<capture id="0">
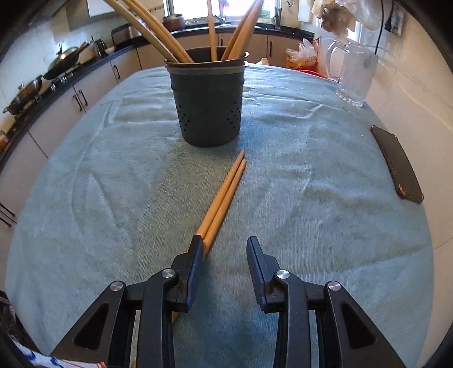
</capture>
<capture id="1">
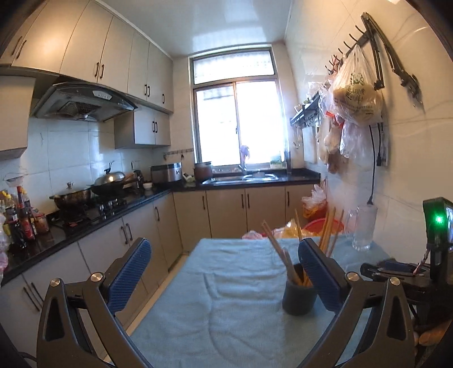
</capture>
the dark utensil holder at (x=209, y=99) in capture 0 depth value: 142 mm.
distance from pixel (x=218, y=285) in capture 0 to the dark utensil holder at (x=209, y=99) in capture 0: 159 mm.
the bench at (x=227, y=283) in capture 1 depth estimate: 428 mm.
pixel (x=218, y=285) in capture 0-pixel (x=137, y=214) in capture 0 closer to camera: Pixel (x=218, y=285) in capture 0.
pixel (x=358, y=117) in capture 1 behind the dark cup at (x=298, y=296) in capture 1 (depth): 241 mm.
